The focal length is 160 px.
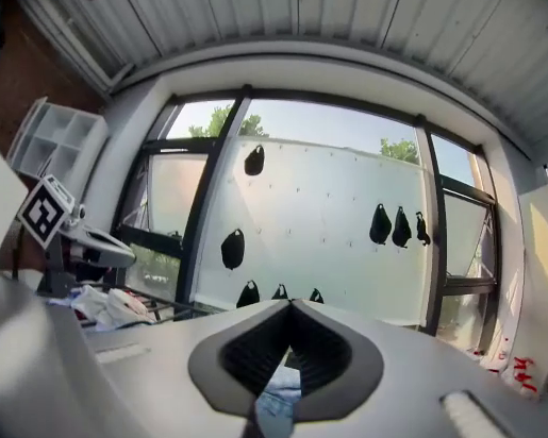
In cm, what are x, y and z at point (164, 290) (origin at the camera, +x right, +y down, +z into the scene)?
(-85.9, 54.4, 108.0)

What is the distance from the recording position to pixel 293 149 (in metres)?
1.147

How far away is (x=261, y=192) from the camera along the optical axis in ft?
3.612

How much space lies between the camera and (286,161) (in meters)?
1.130

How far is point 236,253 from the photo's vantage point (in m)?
1.025

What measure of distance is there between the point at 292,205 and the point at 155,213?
1.253 m

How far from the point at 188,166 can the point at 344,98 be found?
4.929 feet

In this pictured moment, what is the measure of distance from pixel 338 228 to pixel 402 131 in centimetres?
112.3

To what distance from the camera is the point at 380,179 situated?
3.291 ft

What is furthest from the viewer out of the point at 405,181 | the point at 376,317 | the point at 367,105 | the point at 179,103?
the point at 179,103

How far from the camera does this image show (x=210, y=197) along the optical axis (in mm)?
1091

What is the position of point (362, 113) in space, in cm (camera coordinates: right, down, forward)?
(76.1, -95.7, 116.0)

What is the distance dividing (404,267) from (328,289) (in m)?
0.555

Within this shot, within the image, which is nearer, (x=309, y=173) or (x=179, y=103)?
(x=309, y=173)

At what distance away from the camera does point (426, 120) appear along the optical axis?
964 millimetres

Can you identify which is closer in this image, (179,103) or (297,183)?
(297,183)

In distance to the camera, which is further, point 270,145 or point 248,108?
point 248,108

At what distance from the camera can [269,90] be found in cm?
128.9

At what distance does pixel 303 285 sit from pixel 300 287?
0.93 inches

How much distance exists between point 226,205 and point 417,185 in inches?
57.14

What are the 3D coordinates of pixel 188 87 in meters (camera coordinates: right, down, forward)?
(-0.924, -1.365, 1.342)

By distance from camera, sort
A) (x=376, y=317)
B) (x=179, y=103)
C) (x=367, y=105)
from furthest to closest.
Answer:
(x=179, y=103), (x=367, y=105), (x=376, y=317)

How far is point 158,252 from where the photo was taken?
1.053 m
